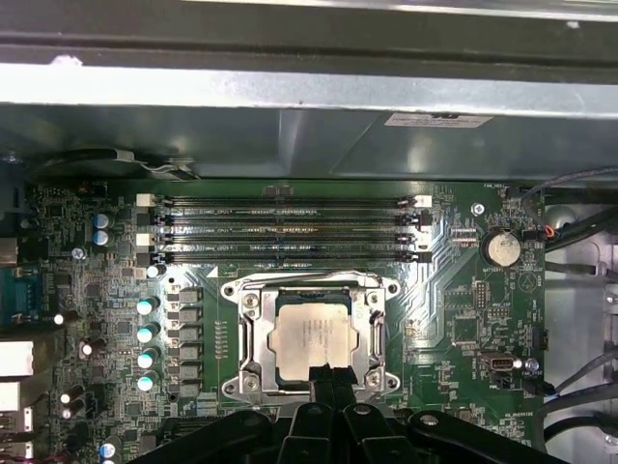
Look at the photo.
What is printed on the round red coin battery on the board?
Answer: The coin battery is silvery, not red.
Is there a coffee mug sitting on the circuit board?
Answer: No, there is no coffee mug on the circuit board.
How far is it from the green motherboard located at (x=454, y=290) over to point (x=119, y=348) (inches)?
Answer: 8
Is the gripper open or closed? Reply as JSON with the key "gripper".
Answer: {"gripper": "closed"}
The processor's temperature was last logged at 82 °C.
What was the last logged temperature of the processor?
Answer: The processor's last logged temperature was 82 °C.
distance camera point (x=119, y=348)
Give it in inches.
Answer: 8
Is the grey case wall located at (x=289, y=134) nearer to the camera than the small flat square silvery-grey cpu located at (x=311, y=340), or the other way round?
Answer: grey case wall
What's the distance to the green motherboard located at (x=454, y=290) from the camera position (inches)?
Answer: 9
